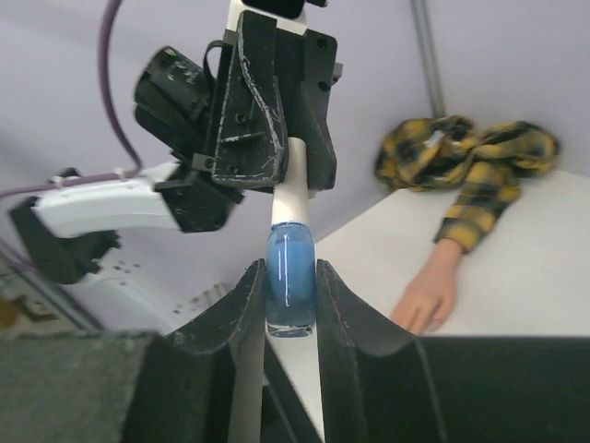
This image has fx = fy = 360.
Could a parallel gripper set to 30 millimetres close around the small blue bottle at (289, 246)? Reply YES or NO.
YES

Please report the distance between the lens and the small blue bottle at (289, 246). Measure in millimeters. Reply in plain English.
About 139 millimetres from the camera.

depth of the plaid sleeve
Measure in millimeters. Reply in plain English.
It's about 739 millimetres away.

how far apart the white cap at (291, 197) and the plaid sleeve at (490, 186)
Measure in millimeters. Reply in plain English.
Roughly 715 millimetres.

